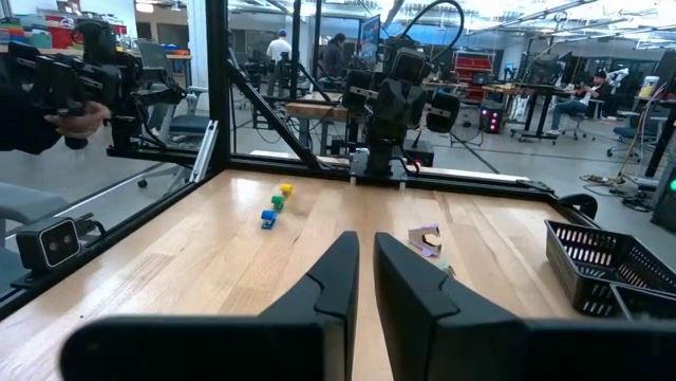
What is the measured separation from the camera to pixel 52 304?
0.336m

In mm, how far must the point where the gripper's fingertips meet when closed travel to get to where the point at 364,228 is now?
446

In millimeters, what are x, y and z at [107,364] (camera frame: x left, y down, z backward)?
(23, 18, -35)

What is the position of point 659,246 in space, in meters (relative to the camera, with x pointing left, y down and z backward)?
(-2.370, 0.408, -2.484)

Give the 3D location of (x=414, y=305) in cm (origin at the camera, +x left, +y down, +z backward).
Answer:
(-1.6, 2.3, -7.0)

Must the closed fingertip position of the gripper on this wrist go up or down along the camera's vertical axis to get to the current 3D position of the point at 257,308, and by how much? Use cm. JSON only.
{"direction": "down", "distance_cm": 10.3}

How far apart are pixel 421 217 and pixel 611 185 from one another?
13.135 ft

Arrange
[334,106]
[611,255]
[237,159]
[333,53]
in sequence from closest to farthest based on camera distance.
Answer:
1. [611,255]
2. [237,159]
3. [334,106]
4. [333,53]

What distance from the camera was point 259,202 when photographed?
61.4cm

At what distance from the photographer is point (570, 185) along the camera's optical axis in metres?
3.153

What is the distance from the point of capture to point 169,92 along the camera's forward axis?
853 millimetres

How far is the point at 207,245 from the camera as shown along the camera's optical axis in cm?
46.7

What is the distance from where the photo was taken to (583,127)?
485.5cm

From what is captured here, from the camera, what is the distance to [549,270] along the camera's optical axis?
1.528 ft

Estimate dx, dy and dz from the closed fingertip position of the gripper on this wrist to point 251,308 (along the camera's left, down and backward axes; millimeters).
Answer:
(97, 103, -243)

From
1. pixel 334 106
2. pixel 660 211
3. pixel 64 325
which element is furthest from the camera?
pixel 660 211

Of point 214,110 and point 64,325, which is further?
point 214,110

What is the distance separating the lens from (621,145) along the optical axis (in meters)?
4.578

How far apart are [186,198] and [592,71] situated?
531.1 centimetres

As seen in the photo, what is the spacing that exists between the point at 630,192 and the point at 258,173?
4186 millimetres

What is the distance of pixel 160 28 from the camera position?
3.892m

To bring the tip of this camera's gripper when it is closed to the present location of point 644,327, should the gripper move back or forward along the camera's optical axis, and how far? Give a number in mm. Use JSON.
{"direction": "back", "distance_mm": 75}

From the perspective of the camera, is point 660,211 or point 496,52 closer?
point 660,211

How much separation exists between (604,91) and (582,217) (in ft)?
16.367

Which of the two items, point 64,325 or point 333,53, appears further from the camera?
point 333,53

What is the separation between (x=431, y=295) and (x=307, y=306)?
0.024 meters
